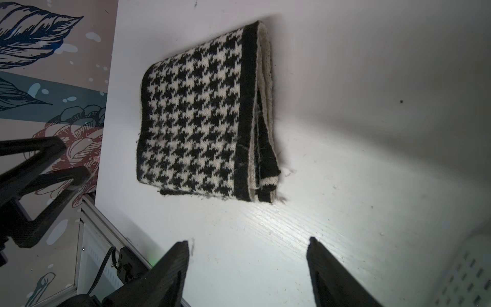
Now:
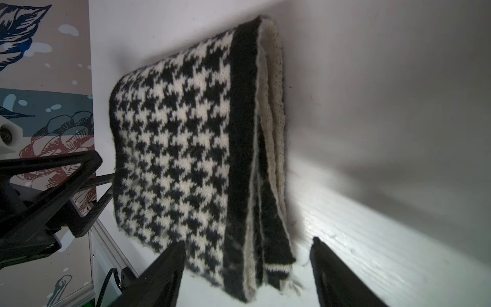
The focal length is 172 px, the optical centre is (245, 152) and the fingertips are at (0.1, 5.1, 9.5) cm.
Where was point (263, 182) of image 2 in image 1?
[259, 118]
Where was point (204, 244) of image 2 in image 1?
[219, 163]
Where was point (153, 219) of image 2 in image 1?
[176, 160]
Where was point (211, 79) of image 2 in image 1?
[229, 53]
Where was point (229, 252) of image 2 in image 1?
[239, 157]
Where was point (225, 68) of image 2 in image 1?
[238, 46]
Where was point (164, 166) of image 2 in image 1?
[189, 118]
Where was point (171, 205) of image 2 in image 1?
[192, 146]
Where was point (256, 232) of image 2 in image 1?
[255, 144]
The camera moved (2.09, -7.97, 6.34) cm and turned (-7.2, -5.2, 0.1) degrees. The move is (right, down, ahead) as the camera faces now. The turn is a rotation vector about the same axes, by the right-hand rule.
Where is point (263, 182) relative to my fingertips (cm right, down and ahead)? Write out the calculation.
Match in image 1: (259, 118)
Lens distortion: small
With the camera's turn undone = (259, 118) rotated by (7.2, 5.2, -0.1) degrees = (276, 94)
Disparity in y = 94 − 182 = -88 px
Pixels from centre = 94 − 152 = -58 px
Depth = (focal length × move down − pixels from centre × move ahead) / disparity = (172 × (-7.97) − (-58) × 6.34) / (-88) = (-1370.84 − (-367.72)) / (-88) = -1003.12 / (-88) = 11.4 cm
Right of the camera = (x − centre x) × depth / focal length = (263 − 245) × 11.4 / 172 = 1.2 cm
Down from the camera = (y − centre y) × depth / focal length = (182 − 152) × 11.4 / 172 = 2.0 cm
From the fingertips = (right, down, depth) − fingertips = (1.2, 2.0, 11.4) − (0.1, 5.1, 9.5) = (1.1, -3.1, 1.9) cm
Between the fingers? no
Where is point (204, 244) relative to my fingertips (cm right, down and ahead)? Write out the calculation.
Match in image 1: (219, 163)
Lens distortion: small
With the camera's turn undone = (219, 163) rotated by (7.2, 5.2, -0.1) degrees = (235, 141)
Disparity in y = 141 − 244 = -103 px
Pixels from centre = 141 − 152 = -11 px
Depth = (focal length × move down − pixels from centre × move ahead) / disparity = (172 × (-7.97) − (-11) × 6.34) / (-103) = (-1370.84 − (-69.74)) / (-103) = -1301.1 / (-103) = 12.6 cm
Right of the camera ≈ -3.0 cm
Down from the camera ≈ 6.3 cm
From the fingertips = (right, down, depth) − fingertips = (-3.0, 6.3, 12.6) − (0.1, 5.1, 9.5) = (-3.1, 1.2, 3.1) cm
Between the fingers? no
